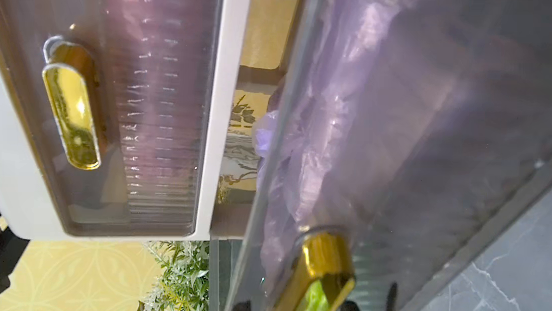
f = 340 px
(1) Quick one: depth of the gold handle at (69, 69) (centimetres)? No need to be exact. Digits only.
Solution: 11
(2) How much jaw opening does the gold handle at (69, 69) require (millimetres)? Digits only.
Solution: 16
